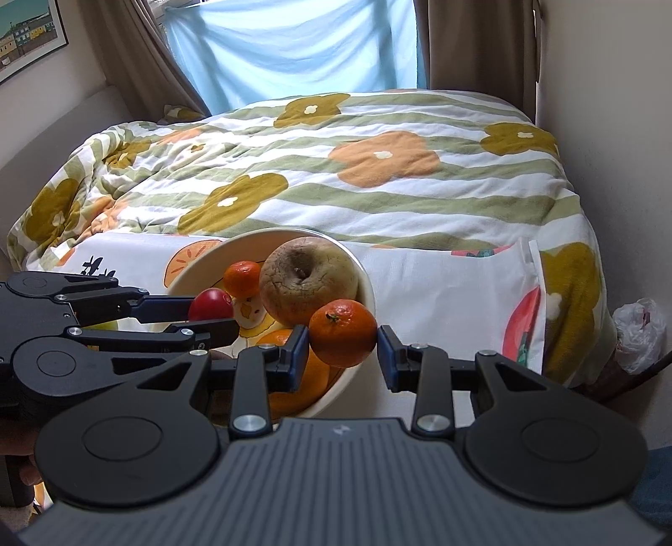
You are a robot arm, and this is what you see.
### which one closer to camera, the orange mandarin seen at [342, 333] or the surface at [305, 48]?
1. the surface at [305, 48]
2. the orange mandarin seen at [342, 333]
2

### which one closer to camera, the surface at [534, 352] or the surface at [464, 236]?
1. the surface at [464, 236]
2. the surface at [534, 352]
2

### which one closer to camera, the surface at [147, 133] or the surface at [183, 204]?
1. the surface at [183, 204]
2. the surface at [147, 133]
1

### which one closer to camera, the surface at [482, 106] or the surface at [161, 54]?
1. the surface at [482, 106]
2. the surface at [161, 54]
1

